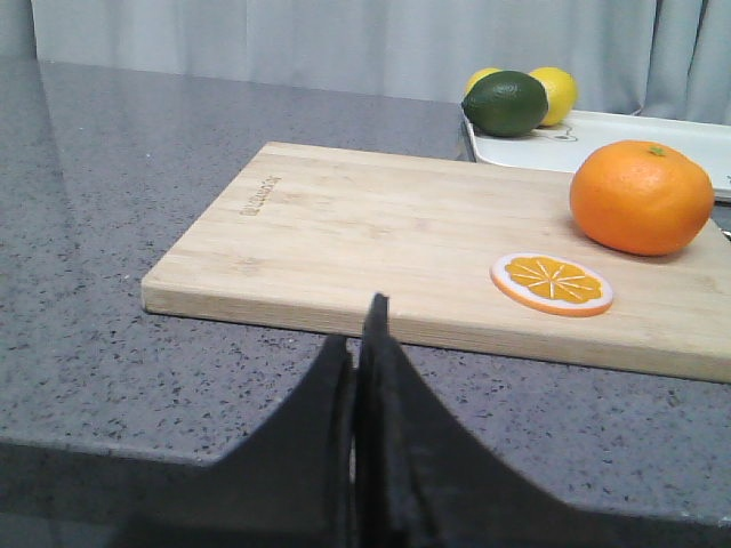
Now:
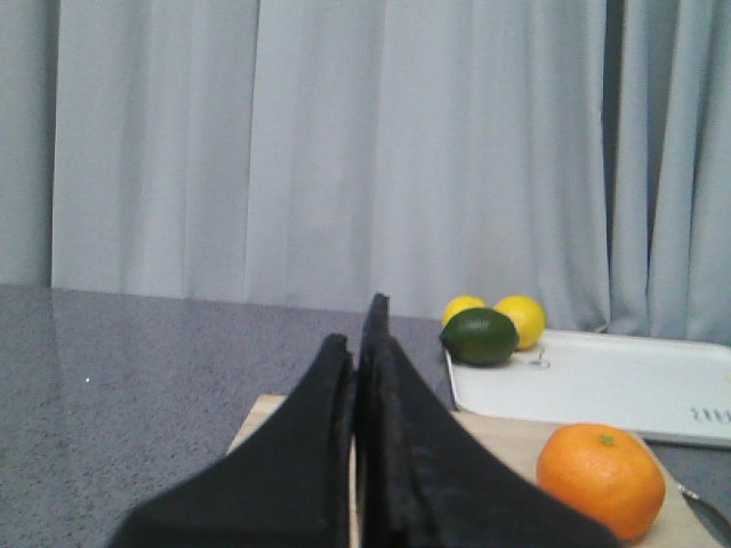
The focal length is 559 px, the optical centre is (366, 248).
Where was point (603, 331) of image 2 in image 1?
[637, 115]
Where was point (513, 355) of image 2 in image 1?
[538, 131]
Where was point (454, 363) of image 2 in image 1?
[476, 132]
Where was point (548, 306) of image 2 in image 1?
[579, 90]
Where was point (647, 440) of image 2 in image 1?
hidden
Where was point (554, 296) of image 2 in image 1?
[586, 78]
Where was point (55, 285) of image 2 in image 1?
[41, 57]
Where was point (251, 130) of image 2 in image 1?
out of view
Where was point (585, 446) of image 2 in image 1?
[631, 156]
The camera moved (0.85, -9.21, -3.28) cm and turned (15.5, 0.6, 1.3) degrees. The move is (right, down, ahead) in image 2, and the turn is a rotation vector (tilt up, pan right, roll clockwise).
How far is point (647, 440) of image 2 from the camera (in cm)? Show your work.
In image 1: hidden, so can't triangulate
Estimated depth ≈ 50.2 cm
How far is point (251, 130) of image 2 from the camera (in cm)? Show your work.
In image 1: out of view, so can't triangulate
Estimated depth ≈ 79.0 cm
